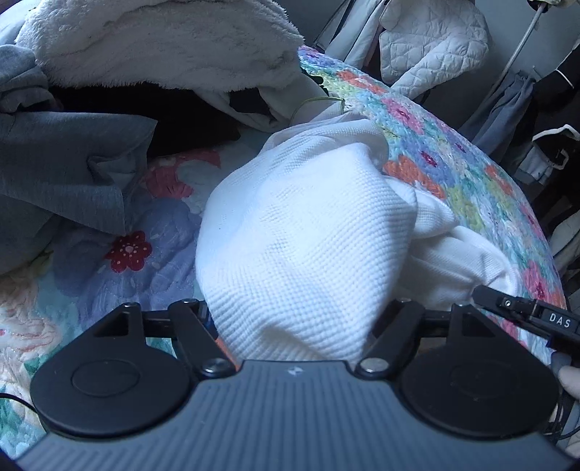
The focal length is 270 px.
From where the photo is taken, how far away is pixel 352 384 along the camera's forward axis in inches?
2.17

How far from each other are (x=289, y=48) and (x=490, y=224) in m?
0.539

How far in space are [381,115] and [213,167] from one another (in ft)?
1.535

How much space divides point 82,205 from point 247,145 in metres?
0.231

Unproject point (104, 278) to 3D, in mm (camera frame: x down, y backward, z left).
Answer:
(45, -192, 163)

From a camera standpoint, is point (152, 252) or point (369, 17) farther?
point (369, 17)

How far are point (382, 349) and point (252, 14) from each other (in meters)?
0.383

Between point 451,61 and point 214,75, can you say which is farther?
point 451,61

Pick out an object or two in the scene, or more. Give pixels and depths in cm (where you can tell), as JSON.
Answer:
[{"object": "crumpled grey soft cloth", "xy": [62, 167], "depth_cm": 17.0}, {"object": "white waffle-knit cotton garment", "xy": [308, 232]}, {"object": "white puffy quilted jacket", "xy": [431, 40], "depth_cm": 83.1}, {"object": "fluffy white towel-like blanket", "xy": [163, 40], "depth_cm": 21.7}]

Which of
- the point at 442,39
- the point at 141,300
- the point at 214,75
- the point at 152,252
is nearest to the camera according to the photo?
the point at 141,300

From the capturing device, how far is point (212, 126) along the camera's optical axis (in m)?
0.325

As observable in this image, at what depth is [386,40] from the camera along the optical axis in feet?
2.996

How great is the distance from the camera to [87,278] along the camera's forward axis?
0.610 feet

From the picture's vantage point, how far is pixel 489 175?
70.2 centimetres

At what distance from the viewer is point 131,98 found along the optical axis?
0.235m

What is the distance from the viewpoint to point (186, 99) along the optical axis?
0.937 ft

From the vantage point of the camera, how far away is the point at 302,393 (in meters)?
0.053

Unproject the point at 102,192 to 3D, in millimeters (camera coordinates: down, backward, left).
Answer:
(-29, -192, 163)
